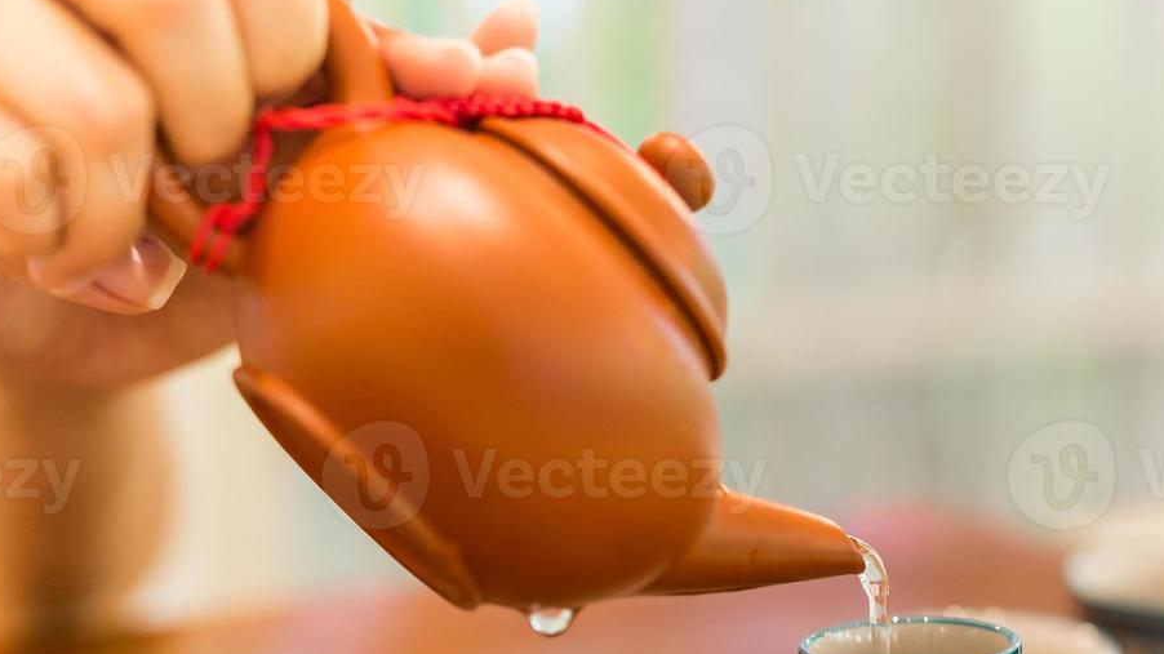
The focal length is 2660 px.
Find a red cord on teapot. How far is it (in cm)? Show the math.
Pixel: (334, 118)
Opposite edges: (190, 247), (581, 110)
Size in pixels = √((581 - 190)² + (247 - 110)²) = 414 px
True size ≈ 5.9 cm
Depth = focal length × true size / size in pixels = 2660 × 5.9 / 414 = 37.9 cm
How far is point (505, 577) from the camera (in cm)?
38.5
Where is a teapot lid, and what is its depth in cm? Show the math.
Pixel: (632, 216)
Opposite edges: (541, 118), (727, 365)
Size in pixels = √((727 - 541)² + (365 - 118)²) = 309 px
True size ≈ 4.4 cm
Depth = focal length × true size / size in pixels = 2660 × 4.4 / 309 = 37.9 cm
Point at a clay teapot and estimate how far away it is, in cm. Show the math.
Pixel: (505, 352)
Opposite edges: (294, 165), (755, 586)
Size in pixels = √((755 - 294)² + (586 - 165)²) = 624 px
True size ≈ 8.8 cm
Depth = focal length × true size / size in pixels = 2660 × 8.8 / 624 = 37.5 cm
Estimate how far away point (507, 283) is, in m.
0.37
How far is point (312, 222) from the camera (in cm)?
37.2
